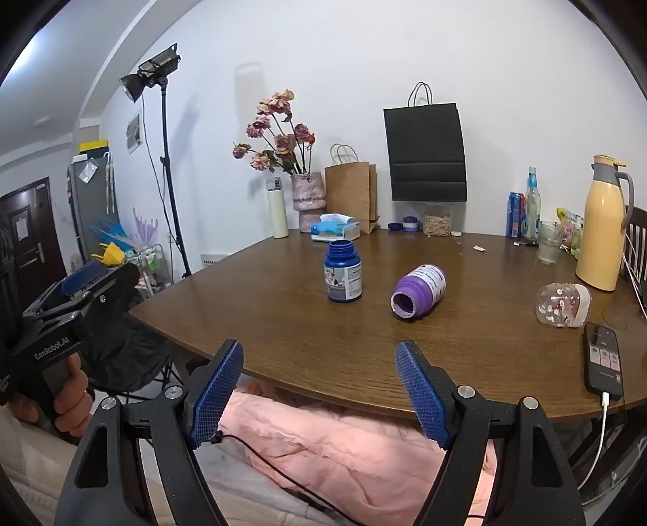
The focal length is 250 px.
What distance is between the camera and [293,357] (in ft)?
0.999

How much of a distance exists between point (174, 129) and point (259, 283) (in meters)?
1.461

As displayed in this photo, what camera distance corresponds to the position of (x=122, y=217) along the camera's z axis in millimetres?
1963

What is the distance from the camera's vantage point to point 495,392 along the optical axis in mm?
194

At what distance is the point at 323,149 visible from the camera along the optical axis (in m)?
0.914

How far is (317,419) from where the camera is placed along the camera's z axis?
0.264 m

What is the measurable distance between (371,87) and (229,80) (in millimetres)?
766

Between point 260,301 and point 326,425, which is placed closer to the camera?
point 326,425

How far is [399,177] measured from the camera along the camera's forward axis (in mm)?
733

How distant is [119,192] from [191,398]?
9.441ft

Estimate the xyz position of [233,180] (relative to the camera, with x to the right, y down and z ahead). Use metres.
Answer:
(-0.454, -0.491, 1.173)

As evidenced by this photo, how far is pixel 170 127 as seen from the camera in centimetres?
123.3

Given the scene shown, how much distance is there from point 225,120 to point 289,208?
2.060ft

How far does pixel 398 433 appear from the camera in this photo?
0.731ft

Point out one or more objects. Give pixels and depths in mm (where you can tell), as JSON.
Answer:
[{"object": "purple bottle", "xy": [419, 291], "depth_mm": 325}, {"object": "clear patterned cup", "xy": [563, 304]}, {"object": "phone", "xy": [603, 359]}, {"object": "yellow thermos jug", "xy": [602, 226]}, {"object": "upright blue bottle", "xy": [343, 270], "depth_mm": 397}, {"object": "wooden table", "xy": [485, 364], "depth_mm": 236}]

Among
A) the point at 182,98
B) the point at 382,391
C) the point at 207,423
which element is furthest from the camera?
the point at 182,98

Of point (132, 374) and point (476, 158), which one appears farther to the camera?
point (132, 374)

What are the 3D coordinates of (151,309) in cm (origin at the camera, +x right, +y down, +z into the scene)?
(-38.7, 7.9, 46.9)
